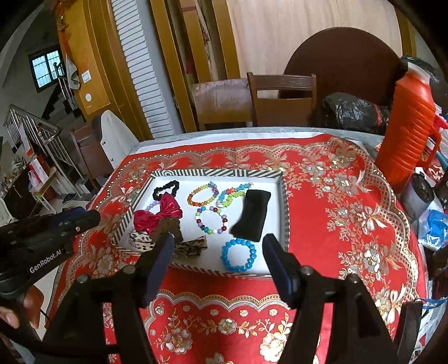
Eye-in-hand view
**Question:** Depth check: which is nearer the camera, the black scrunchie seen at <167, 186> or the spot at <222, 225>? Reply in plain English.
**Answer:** Out of the black scrunchie seen at <167, 186> and the spot at <222, 225>, closest to the camera is the spot at <222, 225>.

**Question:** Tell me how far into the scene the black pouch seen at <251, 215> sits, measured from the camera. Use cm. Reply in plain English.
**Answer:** From the lens, the black pouch seen at <251, 215> is about 30.0 centimetres away.

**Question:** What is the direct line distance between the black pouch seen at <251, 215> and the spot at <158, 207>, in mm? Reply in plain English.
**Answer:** The real-world distance between the black pouch seen at <251, 215> and the spot at <158, 207> is approximately 216 millimetres.

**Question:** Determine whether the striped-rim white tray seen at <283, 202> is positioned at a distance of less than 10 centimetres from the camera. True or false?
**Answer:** false

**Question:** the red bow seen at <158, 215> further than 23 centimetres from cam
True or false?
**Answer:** true

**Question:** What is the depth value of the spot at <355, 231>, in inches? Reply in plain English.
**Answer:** In camera coordinates, the spot at <355, 231> has a depth of 9.9 inches.

